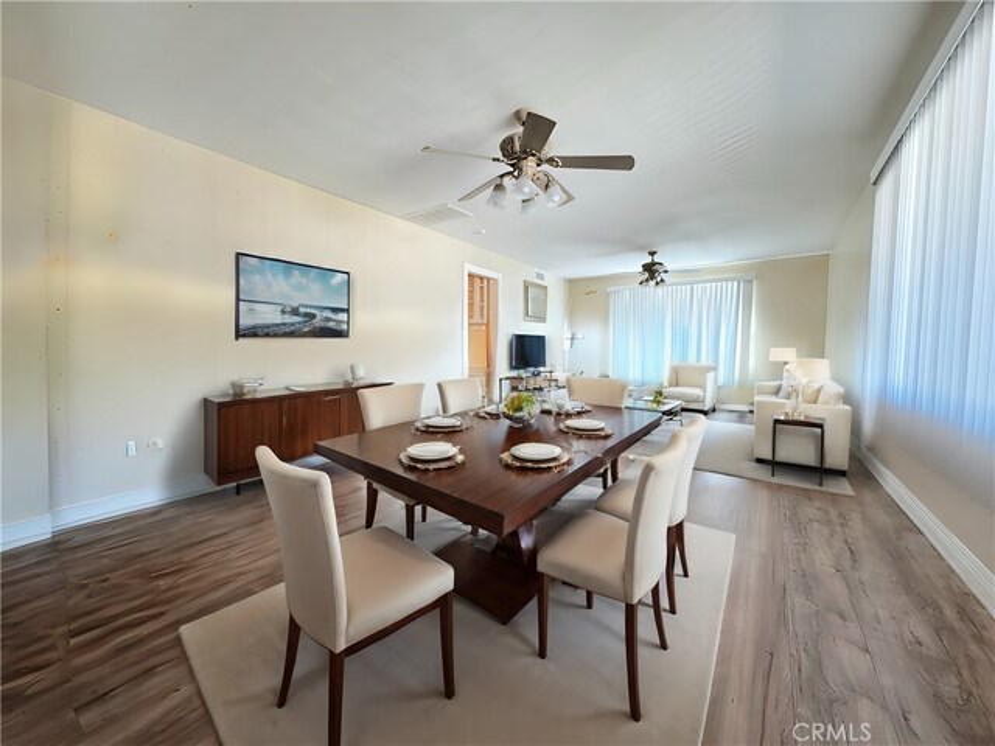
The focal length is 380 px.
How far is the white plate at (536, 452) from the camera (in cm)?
157.4
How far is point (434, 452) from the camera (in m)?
1.562
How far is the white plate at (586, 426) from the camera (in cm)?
203.7
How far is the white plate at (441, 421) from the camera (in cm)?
214.0
